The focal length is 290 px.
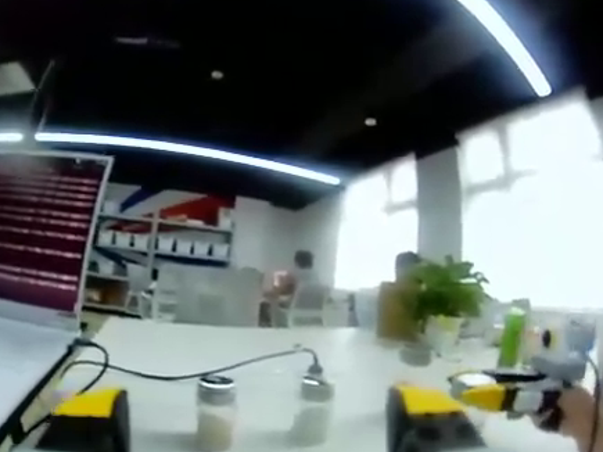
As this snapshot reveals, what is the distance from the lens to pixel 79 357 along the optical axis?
432mm

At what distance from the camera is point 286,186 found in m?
5.474

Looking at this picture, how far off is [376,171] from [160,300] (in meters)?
3.393

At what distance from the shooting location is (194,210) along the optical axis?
4.966 m

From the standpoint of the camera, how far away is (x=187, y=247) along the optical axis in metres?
4.673

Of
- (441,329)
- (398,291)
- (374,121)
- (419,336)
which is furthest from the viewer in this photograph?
(374,121)

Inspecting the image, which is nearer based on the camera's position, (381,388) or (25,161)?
(25,161)

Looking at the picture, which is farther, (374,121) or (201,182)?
(201,182)

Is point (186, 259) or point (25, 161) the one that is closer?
point (25, 161)

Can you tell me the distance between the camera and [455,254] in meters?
2.663

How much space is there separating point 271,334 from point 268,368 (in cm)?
46.8

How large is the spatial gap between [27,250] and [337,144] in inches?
144.49

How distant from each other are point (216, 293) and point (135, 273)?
75.13 inches

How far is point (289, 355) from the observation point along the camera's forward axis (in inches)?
30.54

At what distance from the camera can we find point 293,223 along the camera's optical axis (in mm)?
5815

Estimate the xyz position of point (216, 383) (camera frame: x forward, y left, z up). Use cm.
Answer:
(28.5, 9.3, -17.8)

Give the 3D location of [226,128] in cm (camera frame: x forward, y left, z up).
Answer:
(334.5, 87.7, 121.9)

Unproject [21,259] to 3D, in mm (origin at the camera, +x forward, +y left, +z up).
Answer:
(237, 350, -29)

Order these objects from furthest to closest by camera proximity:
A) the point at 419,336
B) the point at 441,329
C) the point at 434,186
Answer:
1. the point at 434,186
2. the point at 419,336
3. the point at 441,329

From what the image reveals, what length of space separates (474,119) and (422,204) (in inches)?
46.52

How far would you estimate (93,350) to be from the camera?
0.497 metres

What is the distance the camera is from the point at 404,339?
3.727 feet

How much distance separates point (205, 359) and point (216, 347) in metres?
0.139
